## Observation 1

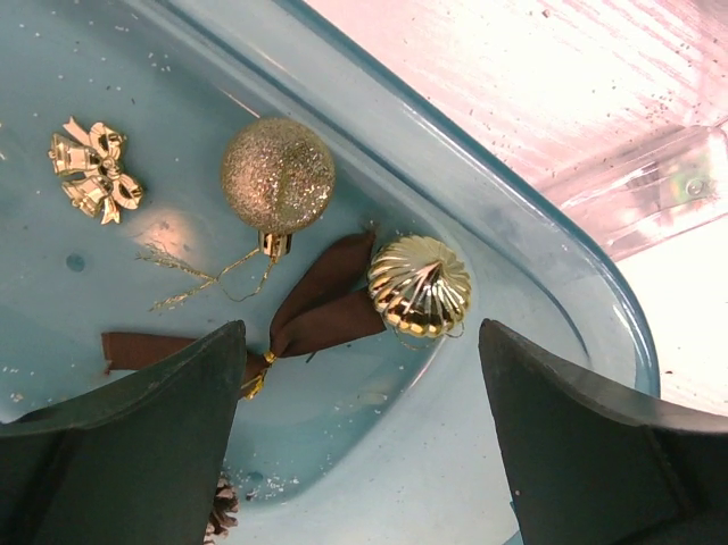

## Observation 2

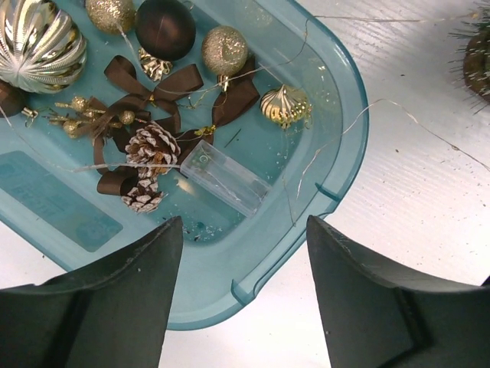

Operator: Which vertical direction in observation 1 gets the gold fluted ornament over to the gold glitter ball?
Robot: up
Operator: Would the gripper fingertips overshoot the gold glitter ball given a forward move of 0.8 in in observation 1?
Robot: Nope.
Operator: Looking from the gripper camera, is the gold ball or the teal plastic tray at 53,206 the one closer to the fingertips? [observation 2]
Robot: gold ball
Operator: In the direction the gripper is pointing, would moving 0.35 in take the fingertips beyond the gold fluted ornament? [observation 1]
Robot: Nope.
